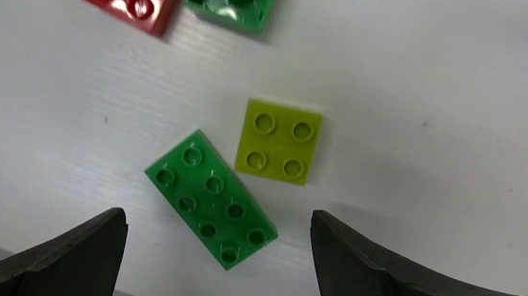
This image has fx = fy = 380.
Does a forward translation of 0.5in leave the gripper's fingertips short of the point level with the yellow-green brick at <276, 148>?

yes

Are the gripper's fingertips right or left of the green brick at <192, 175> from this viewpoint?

right

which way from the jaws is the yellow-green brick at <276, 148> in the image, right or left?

right

